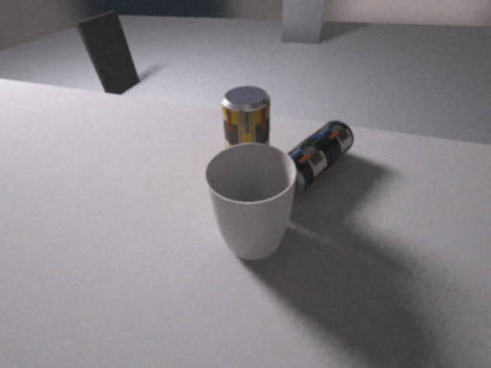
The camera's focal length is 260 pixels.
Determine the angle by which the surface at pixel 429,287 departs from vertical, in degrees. Around 90 degrees.
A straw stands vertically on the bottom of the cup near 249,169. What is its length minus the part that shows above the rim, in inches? Around 3.9 inches.
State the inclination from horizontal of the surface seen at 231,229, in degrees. Around 87 degrees.
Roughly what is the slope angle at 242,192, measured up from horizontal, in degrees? Around 84 degrees.
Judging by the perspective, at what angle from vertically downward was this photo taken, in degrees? Around 46 degrees.
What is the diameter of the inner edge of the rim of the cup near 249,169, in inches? Around 3.2 inches.
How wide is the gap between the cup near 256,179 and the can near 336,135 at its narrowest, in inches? Around 1.5 inches.
